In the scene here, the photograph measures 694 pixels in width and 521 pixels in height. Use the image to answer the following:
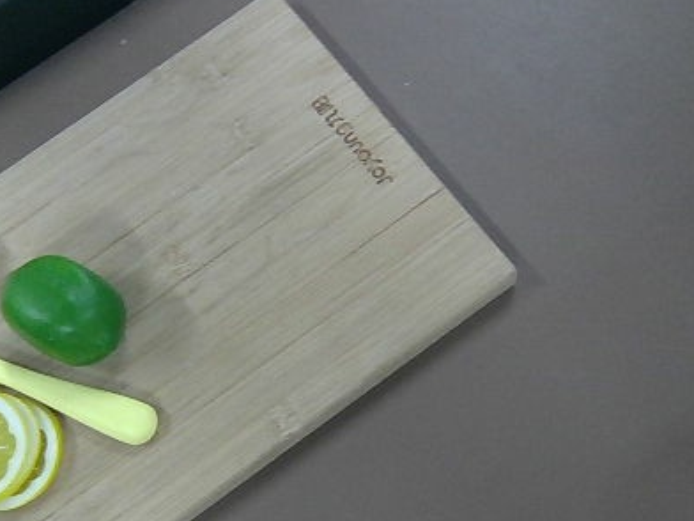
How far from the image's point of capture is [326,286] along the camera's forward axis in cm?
44.2

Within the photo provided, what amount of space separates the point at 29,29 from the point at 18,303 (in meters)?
0.199

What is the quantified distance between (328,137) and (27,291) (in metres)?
0.185

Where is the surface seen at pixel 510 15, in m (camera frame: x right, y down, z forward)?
(0.099, -0.147, 0.513)

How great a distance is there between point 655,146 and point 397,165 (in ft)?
0.474

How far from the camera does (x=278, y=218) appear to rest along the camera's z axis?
461 millimetres

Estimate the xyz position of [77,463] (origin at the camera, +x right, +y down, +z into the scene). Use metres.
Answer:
(-0.140, 0.105, 0.417)

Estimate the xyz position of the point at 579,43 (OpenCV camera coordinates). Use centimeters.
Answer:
(13.7, -12.7, 50.0)

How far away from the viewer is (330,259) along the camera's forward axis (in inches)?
17.64

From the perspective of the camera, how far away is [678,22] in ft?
1.635

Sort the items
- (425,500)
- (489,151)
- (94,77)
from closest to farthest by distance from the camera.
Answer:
(425,500) → (489,151) → (94,77)

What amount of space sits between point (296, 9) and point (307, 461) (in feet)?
0.932

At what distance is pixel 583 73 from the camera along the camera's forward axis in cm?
49.2

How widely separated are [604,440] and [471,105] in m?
0.206

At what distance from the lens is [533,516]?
1.311 ft

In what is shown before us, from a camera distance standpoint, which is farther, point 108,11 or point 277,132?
point 108,11

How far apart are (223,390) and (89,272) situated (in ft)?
0.305

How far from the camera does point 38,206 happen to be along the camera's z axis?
1.578ft

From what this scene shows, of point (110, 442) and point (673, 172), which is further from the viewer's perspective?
point (673, 172)

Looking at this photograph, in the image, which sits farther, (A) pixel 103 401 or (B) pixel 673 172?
(B) pixel 673 172

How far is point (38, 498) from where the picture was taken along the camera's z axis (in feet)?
1.351

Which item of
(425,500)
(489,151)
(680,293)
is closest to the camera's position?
(425,500)

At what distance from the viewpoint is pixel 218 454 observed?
412mm
